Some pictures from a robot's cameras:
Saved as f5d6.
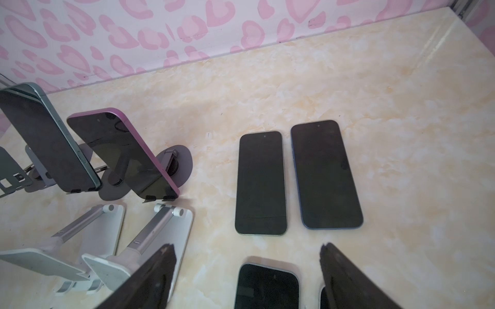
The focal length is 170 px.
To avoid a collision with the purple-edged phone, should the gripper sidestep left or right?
right
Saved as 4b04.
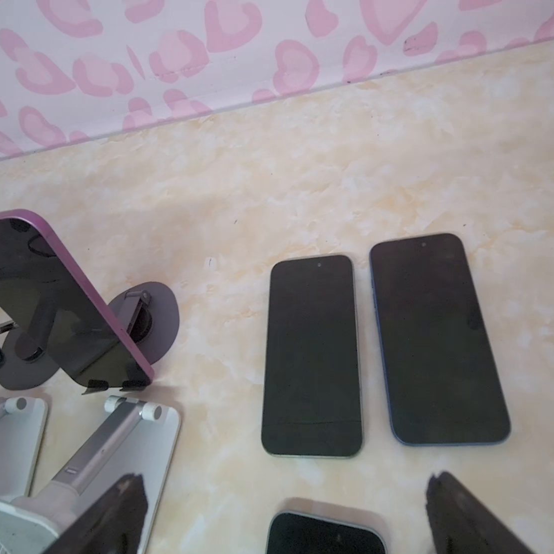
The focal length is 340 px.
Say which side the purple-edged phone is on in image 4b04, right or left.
left
